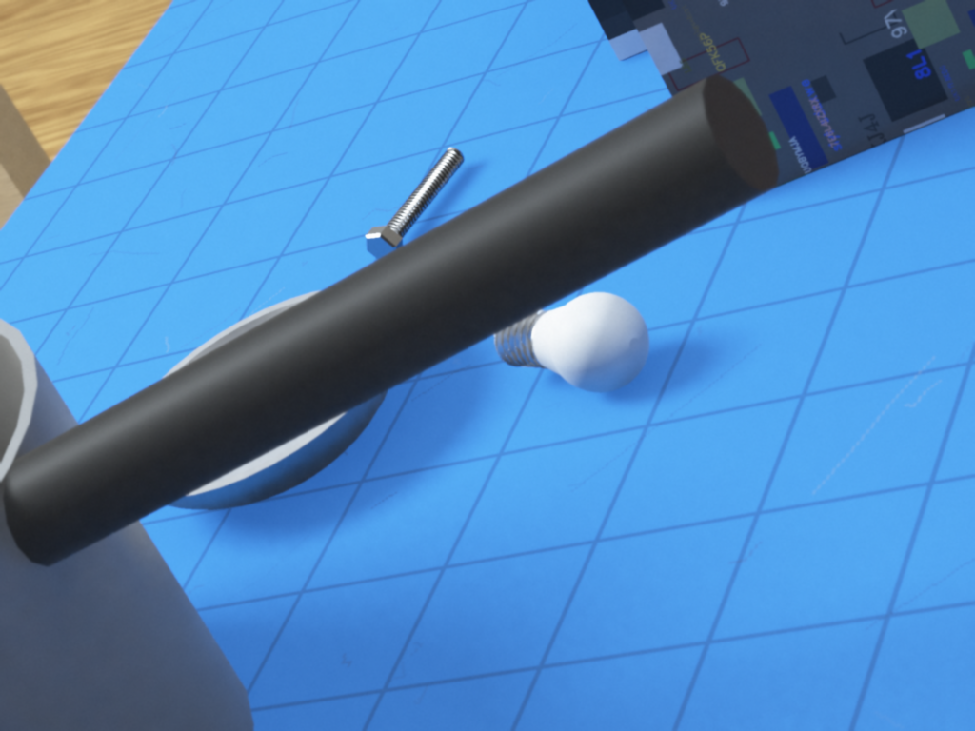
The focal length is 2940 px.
<question>Distance of point x=739, y=389 from the lens? Roughly is fine.</question>
<answer>About 655 millimeters.</answer>
<question>depth of point x=535, y=156
Roughly is fine.</question>
<answer>Its depth is about 802 millimeters.</answer>
<question>Guess how far the bolt @ x=413, y=206 is from the lens. Roughly is fine.</question>
<answer>Estimated at 798 millimeters.</answer>
<question>I need the actual distance from point x=739, y=389 to the bolt @ x=413, y=206, not the on-screen one. Roughly is fine.</question>
<answer>Close to 169 millimeters.</answer>
